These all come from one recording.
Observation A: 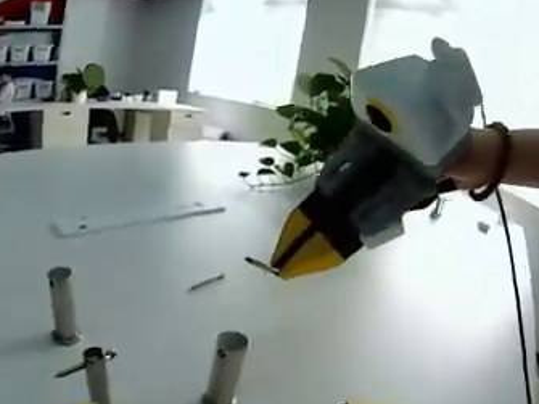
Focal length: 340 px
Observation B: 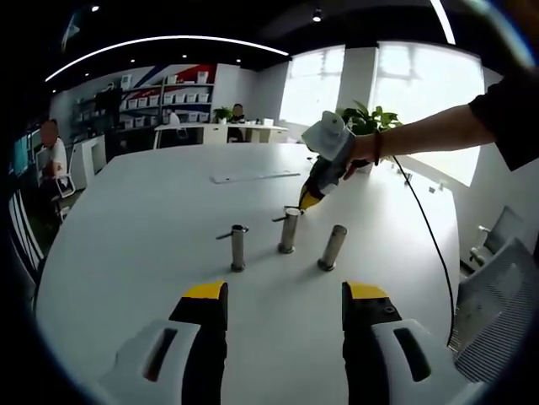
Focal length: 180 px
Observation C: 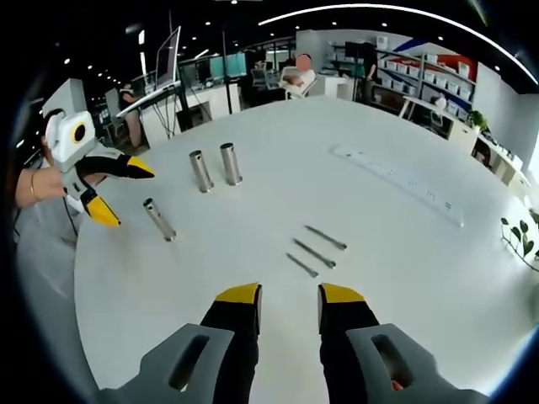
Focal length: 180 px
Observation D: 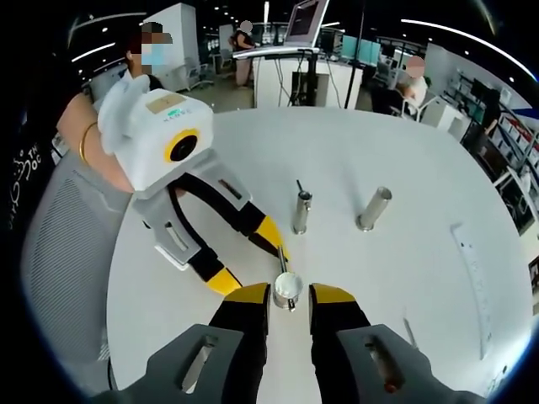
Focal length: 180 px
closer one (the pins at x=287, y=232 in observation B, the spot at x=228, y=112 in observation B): The pins at x=287, y=232 in observation B.
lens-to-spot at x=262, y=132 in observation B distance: 129.9 inches.
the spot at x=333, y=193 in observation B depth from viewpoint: 19.6 inches.
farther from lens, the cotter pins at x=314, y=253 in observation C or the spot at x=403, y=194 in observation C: The spot at x=403, y=194 in observation C.
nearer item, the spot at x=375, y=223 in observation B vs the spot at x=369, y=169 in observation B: The spot at x=375, y=223 in observation B.
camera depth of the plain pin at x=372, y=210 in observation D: 7.4 inches.
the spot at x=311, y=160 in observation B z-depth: 32.9 inches.
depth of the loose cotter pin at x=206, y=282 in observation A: 14.4 inches.
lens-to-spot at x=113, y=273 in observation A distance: 13.3 inches.
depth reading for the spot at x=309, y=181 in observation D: 10.4 inches.
